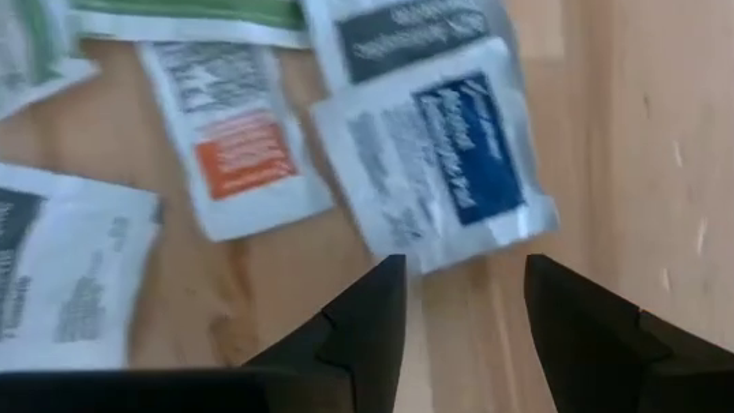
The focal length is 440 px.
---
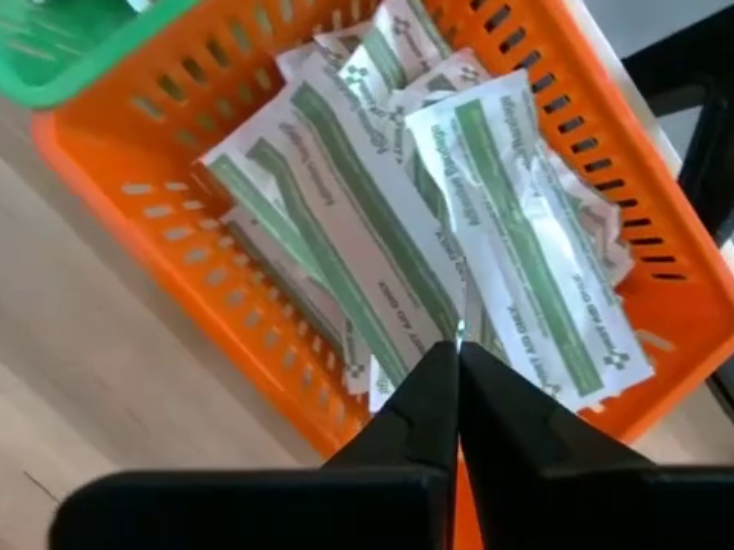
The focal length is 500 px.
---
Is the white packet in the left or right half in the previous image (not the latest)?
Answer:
left
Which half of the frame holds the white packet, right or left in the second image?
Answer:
right
